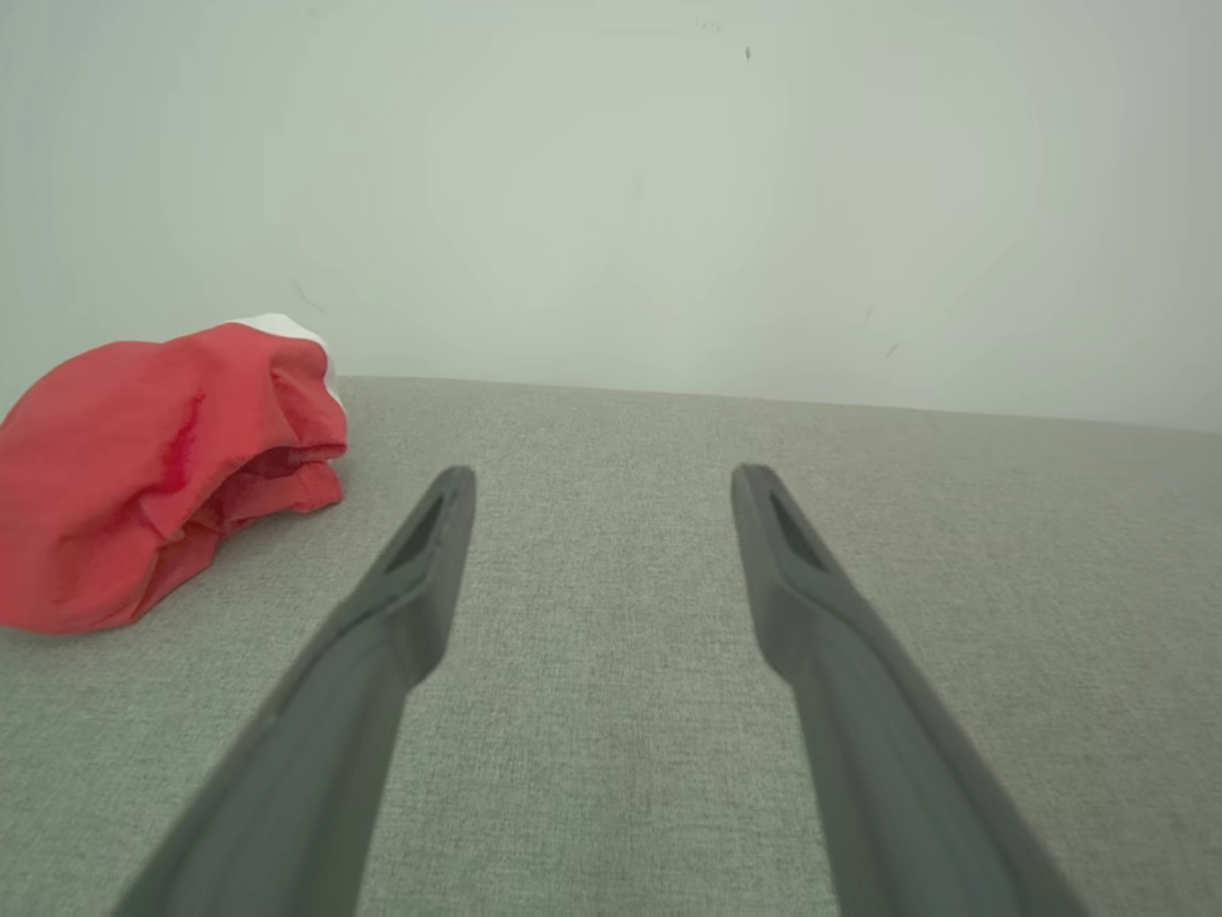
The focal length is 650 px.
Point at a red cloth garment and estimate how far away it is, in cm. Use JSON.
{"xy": [168, 438], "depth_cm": 26.2}
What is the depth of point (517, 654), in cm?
24.9
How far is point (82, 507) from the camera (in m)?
0.244
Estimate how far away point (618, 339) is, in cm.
63.3
